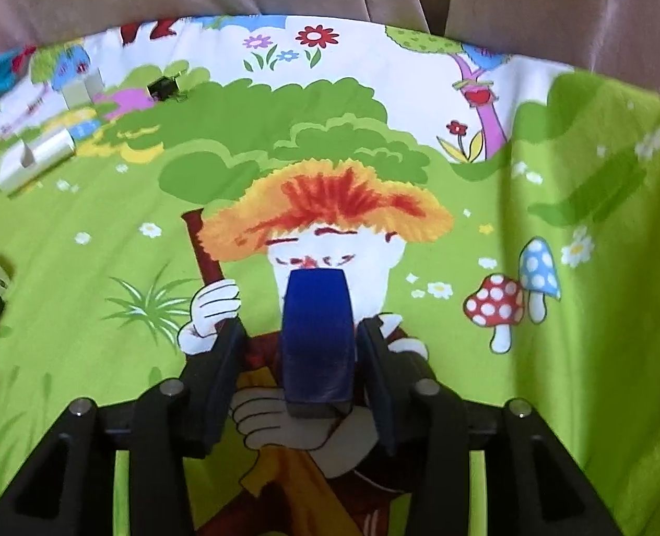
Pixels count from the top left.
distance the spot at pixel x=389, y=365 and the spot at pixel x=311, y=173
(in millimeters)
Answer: around 130mm
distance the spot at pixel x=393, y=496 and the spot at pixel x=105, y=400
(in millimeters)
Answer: around 120mm
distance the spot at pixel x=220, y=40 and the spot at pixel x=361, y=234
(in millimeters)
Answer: around 283mm
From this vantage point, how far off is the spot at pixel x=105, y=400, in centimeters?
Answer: around 10.2cm
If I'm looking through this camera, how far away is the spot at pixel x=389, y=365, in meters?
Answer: around 0.094m
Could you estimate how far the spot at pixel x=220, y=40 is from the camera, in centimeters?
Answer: around 26.7cm
